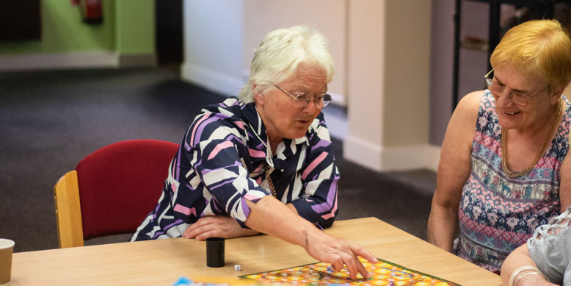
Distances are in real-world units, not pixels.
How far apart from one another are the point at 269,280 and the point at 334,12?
4.93 m

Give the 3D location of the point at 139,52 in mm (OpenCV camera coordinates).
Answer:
(-1685, -1039, 10566)

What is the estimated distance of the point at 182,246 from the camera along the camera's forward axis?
230 centimetres

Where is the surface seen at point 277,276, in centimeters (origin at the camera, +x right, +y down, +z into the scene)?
(-2, 30, 209)

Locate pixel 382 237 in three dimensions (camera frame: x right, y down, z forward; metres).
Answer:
(0.25, 0.25, 2.42)

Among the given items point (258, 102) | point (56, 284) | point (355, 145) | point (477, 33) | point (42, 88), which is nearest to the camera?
point (56, 284)

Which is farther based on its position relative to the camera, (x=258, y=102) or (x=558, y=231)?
(x=258, y=102)

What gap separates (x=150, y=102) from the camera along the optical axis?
334 inches

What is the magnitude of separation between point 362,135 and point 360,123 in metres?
0.09

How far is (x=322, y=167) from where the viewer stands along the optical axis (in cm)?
256

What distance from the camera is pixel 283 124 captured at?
7.91 feet

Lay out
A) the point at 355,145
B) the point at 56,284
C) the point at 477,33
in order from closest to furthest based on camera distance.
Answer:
the point at 56,284, the point at 477,33, the point at 355,145

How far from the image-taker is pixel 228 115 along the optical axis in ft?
7.90

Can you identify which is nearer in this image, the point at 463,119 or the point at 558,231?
the point at 558,231

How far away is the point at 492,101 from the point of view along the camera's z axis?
2.62 meters

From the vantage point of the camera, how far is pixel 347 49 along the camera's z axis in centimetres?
675

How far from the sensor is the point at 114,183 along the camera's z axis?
2.67 metres

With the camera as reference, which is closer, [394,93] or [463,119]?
[463,119]

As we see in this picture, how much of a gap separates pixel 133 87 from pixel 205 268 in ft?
23.9

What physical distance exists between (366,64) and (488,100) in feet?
11.9

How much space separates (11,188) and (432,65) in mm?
2843

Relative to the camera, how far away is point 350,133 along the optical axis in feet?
21.4

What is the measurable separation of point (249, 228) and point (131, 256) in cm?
33
